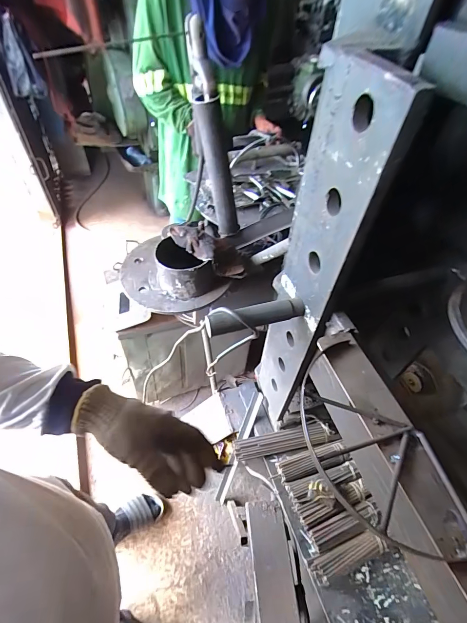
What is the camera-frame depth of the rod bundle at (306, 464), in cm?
82.7
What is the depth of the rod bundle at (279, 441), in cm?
86.7
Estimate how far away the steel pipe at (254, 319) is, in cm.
50.3
